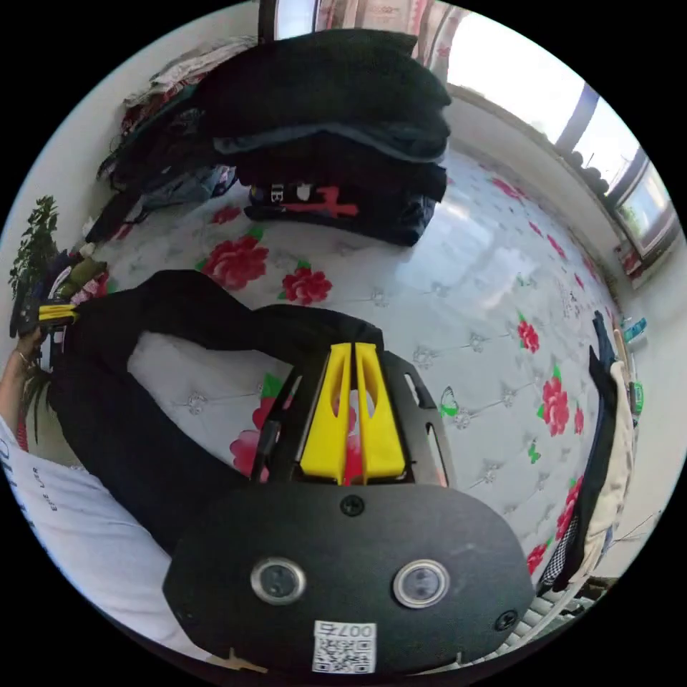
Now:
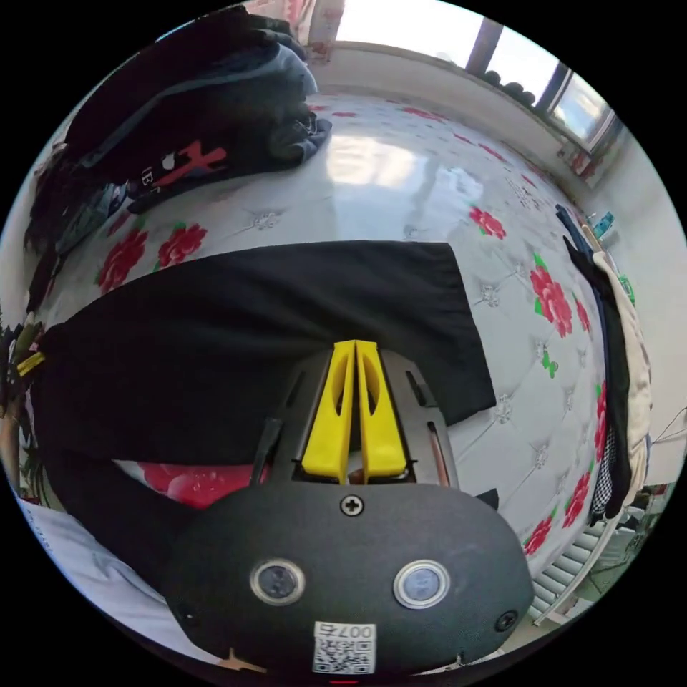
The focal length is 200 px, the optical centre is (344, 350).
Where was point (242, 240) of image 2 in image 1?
[361, 309]
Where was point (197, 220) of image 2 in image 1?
[322, 268]
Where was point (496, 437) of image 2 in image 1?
[480, 490]
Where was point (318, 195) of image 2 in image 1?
[419, 286]
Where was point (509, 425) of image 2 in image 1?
[491, 486]
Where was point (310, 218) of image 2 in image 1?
[412, 309]
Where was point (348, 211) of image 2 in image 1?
[437, 311]
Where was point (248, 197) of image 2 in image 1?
[367, 265]
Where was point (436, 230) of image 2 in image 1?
[490, 341]
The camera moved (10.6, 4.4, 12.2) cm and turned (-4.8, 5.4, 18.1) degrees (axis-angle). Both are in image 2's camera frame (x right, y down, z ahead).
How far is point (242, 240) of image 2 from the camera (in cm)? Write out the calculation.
In image 1: (361, 309)
Lens distortion: too large to triangulate
Estimated depth ~ 22.4 cm
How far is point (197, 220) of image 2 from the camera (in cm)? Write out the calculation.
In image 1: (322, 268)
Lens distortion: too large to triangulate
Estimated depth ~ 23.2 cm
